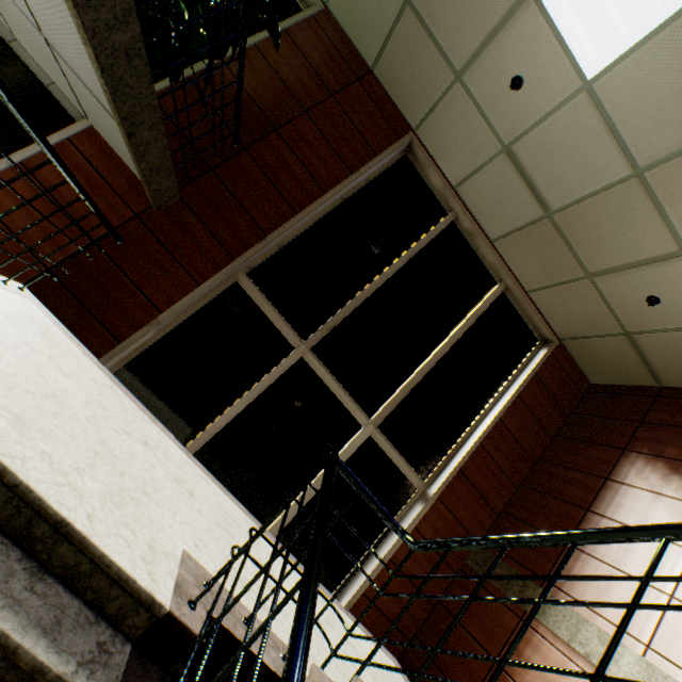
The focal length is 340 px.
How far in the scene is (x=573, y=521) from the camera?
4.19 metres

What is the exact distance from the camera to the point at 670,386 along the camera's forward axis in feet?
15.5

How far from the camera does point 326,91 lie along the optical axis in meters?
4.57

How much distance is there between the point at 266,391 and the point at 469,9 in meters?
4.69

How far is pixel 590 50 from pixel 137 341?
5.17 meters

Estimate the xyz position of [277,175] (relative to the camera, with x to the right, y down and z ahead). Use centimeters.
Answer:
(-79, -207, 426)

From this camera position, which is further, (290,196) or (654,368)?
(654,368)

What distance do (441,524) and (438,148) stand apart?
5.26 m

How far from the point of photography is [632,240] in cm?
388

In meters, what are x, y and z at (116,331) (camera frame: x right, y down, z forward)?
(-2.34, -0.09, 3.56)

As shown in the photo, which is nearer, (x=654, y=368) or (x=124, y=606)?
(x=124, y=606)

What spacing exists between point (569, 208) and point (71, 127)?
222 inches

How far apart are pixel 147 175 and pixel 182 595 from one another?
3.23 m

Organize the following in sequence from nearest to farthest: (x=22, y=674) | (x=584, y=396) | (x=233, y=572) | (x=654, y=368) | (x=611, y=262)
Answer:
(x=22, y=674), (x=233, y=572), (x=611, y=262), (x=654, y=368), (x=584, y=396)

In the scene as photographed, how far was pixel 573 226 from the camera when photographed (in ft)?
13.9

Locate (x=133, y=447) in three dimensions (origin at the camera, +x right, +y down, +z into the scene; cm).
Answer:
(-152, 78, 250)

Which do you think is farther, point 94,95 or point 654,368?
point 654,368

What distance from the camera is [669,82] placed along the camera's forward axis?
9.45 feet

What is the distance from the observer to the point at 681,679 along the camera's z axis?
2697 mm

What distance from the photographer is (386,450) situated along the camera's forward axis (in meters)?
4.63

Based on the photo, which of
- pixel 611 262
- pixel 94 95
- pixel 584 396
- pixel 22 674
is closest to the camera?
pixel 22 674

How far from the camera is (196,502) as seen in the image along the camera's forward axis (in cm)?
270

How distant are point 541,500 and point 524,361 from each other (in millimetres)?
2059
